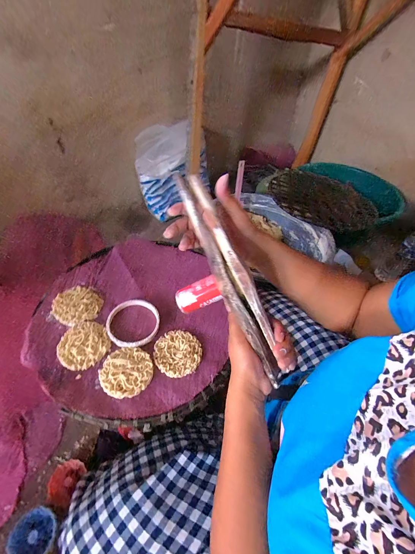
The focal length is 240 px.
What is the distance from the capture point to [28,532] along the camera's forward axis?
364 mm

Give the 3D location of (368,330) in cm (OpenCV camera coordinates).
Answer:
(23.6, 7.8, 35.0)

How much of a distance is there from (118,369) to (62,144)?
30.10 inches

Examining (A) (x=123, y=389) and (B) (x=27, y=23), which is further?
(B) (x=27, y=23)

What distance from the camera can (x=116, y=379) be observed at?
344 mm

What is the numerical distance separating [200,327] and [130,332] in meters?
0.120

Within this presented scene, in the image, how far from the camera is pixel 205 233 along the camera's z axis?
0.969 feet

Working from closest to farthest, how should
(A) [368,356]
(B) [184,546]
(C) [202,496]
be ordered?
1. (A) [368,356]
2. (B) [184,546]
3. (C) [202,496]

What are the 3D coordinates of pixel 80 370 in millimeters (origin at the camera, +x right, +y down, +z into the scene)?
(-187, 138, 352)

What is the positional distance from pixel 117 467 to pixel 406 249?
0.941m

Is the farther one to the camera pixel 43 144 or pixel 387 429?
pixel 43 144

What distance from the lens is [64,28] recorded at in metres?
0.614

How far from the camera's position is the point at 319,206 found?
94.5cm

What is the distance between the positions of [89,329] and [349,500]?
0.373 metres

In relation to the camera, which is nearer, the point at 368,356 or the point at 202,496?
the point at 368,356

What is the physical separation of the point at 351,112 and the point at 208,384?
1.122 m

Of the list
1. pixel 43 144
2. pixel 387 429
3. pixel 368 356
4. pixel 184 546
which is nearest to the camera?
pixel 387 429

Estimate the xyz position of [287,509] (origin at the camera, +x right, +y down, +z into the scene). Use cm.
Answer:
(6.8, 19.6, 20.2)

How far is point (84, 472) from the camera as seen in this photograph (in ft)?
1.440

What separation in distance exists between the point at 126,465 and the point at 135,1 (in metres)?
1.025

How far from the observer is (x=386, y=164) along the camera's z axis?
103.7 centimetres

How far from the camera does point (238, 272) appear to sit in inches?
10.76

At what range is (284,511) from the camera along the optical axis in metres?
0.205
